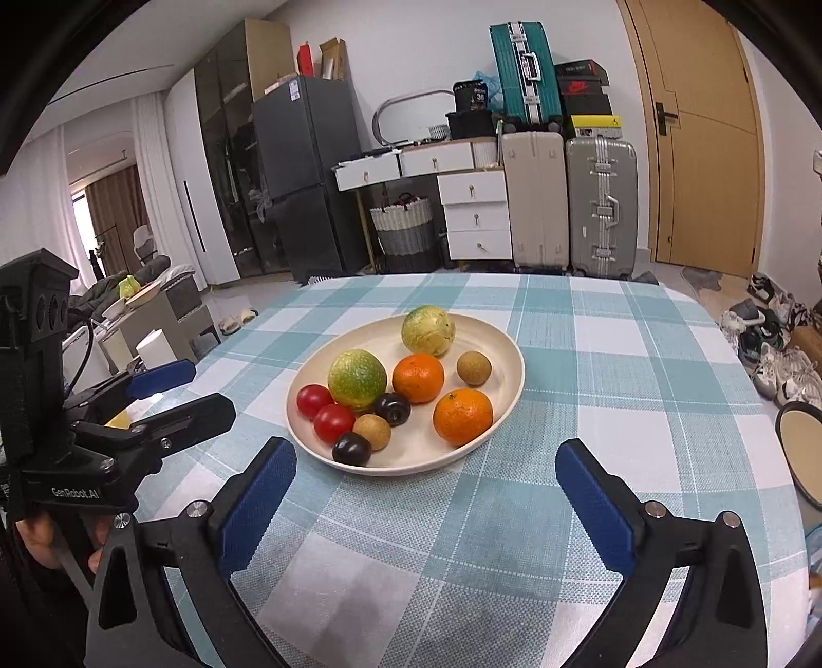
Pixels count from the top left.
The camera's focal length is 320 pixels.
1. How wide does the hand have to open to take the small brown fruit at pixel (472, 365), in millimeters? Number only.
28
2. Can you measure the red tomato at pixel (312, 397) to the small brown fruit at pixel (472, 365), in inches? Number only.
5.1
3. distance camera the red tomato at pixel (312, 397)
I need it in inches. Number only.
9.3
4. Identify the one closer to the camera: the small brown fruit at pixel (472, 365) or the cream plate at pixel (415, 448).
cream plate
